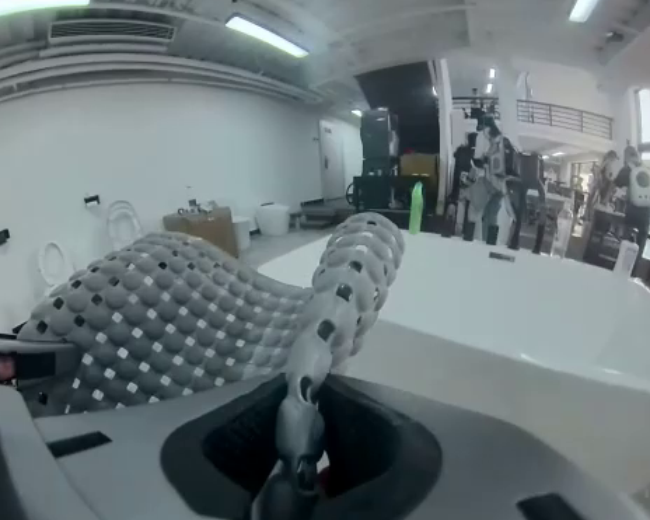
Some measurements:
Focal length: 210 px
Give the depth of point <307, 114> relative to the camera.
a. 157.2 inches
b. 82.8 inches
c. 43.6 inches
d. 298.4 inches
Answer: a
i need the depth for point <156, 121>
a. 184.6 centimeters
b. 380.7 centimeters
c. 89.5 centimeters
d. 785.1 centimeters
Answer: a
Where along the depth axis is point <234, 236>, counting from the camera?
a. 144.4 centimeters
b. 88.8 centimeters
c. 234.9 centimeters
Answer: c
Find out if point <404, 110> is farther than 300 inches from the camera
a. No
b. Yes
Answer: a
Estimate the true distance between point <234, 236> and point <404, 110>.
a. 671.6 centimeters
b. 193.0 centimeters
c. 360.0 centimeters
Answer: c
